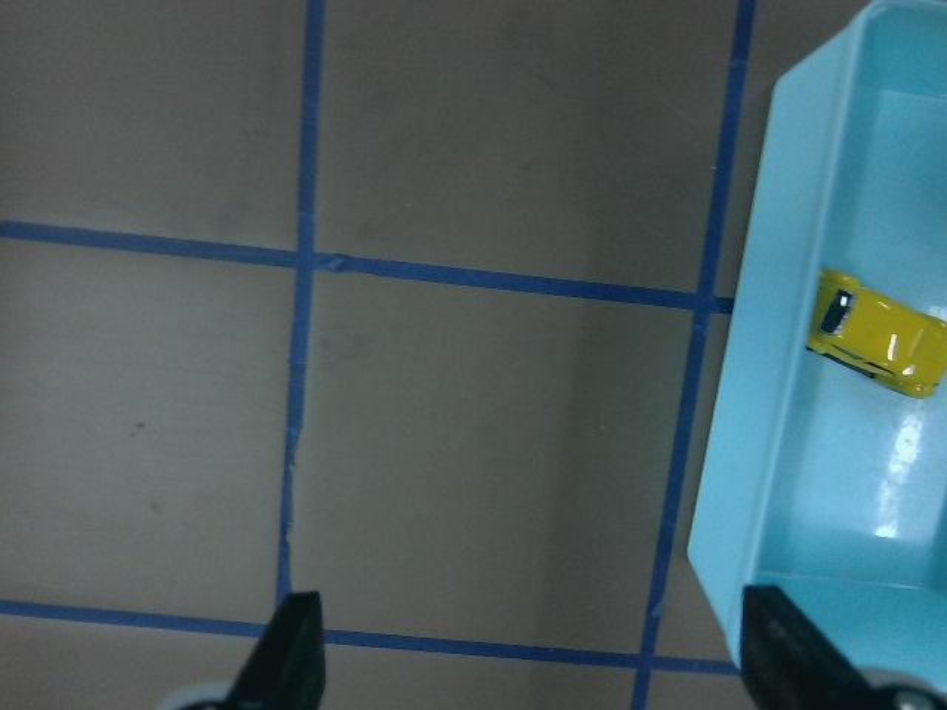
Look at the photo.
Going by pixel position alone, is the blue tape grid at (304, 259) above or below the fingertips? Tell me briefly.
In the image, the blue tape grid at (304, 259) is above the fingertips.
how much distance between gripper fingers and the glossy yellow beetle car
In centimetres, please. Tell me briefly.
About 31.9 cm.
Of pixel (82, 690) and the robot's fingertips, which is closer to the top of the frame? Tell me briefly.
The robot's fingertips are nearer the top of the frame than pixel (82, 690).
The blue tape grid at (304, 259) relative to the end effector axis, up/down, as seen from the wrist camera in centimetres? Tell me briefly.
Looks like 8.6 cm up.
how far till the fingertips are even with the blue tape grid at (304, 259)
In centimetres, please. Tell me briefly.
Roughly 25.2 cm ahead of the tips.
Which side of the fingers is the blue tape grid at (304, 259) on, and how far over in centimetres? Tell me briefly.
Best guess: 11.3 cm left.
